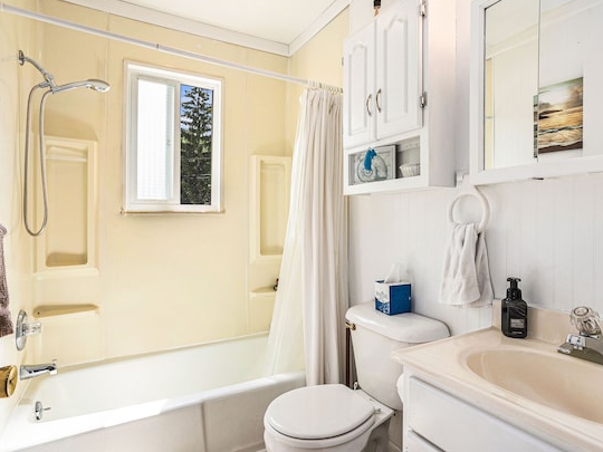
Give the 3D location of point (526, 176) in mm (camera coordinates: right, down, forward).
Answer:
(685, -150, 1062)

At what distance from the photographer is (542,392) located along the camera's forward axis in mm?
1012

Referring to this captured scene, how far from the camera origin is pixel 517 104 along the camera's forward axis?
112 cm

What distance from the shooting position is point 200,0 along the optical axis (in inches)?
88.2

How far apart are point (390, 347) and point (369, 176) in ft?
2.58

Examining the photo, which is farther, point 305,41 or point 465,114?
point 305,41

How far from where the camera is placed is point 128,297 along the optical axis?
233 cm

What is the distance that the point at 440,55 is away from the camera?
139 cm

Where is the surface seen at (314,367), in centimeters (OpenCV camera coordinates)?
(7, 75, 187)

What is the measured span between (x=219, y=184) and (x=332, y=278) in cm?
117

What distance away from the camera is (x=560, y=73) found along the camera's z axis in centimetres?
101

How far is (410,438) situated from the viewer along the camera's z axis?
3.32ft

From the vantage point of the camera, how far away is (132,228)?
2340mm

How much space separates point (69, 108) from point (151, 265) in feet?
3.50

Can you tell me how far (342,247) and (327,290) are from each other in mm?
267

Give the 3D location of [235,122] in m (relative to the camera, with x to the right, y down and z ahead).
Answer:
(-0.49, -0.77, 2.65)

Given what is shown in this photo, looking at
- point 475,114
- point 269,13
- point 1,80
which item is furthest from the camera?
point 269,13

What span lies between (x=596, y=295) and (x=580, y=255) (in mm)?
126

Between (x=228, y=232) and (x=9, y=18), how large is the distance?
5.29ft

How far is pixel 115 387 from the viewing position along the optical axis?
2110 millimetres

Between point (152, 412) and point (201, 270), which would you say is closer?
point (152, 412)

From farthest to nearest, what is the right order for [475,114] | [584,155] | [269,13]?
[269,13], [475,114], [584,155]

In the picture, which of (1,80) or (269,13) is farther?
(269,13)
